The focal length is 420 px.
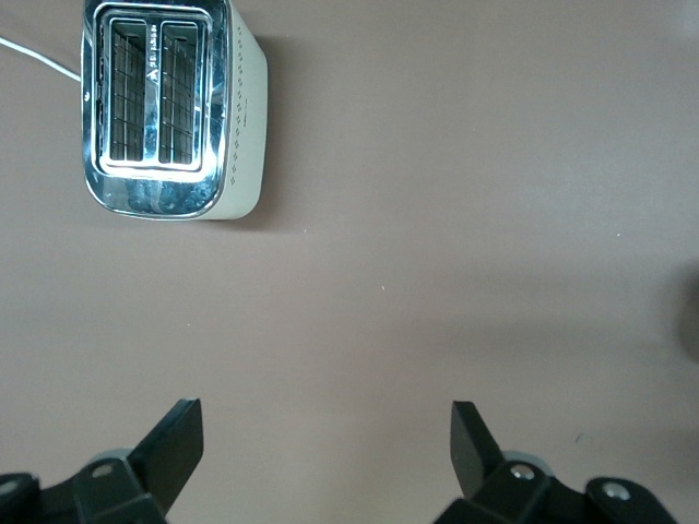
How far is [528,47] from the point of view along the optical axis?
1.888 feet

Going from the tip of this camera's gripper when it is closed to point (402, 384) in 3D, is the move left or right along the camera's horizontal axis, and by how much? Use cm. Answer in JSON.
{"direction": "right", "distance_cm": 8.4}

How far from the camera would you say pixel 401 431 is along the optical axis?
2.083ft

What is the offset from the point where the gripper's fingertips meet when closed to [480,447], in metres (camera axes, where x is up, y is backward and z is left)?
(0.011, 0.045, -0.046)

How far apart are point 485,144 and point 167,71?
1.344ft

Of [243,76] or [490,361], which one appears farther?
[490,361]

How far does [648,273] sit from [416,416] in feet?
1.284

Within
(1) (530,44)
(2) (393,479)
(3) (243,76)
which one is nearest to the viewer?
(3) (243,76)

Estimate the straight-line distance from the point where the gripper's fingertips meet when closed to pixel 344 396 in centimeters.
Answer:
48.7

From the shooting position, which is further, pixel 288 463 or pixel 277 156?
pixel 288 463

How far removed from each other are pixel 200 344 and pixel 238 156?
11.97 inches

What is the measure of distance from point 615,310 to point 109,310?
745mm

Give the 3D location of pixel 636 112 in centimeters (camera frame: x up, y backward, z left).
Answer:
(21.2, -57.8, -39.0)

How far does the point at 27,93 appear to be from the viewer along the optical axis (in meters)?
0.606

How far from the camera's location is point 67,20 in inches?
23.38

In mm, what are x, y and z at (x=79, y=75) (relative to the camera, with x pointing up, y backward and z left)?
(273, -599, 391)

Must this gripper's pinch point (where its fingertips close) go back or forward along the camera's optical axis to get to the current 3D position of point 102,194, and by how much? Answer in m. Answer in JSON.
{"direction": "forward", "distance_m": 0.283}

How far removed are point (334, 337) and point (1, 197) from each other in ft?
1.758

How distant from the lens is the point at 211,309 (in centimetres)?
62.7

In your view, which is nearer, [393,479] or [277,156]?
[277,156]

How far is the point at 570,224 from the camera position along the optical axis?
1.955 ft

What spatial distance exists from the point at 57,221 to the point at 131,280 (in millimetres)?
140

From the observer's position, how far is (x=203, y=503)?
0.658m

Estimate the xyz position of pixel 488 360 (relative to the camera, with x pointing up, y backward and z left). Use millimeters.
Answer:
(-138, -619, -199)

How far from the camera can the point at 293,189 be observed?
60.5cm

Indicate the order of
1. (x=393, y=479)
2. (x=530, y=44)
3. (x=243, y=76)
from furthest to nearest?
(x=393, y=479) > (x=530, y=44) > (x=243, y=76)

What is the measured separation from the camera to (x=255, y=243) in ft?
2.018
